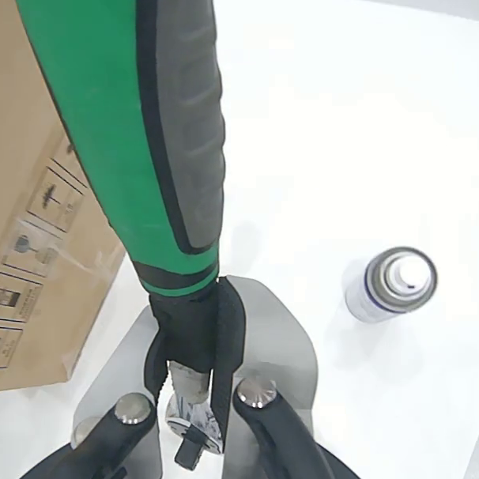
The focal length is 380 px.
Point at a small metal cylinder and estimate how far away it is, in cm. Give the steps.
Location: (398, 279)
Opposite edges: (376, 257), (403, 312)
Span in pixels = sqrt((403 - 376)^2 + (312 - 257)^2) = 61 px
True span: about 4.0 cm
Distance from the camera = focal length * true span / span in pixels = 380 * 4.0 / 61 = 24.9 cm
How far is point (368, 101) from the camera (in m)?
0.360
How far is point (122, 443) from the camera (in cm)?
7.9
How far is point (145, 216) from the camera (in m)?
0.071
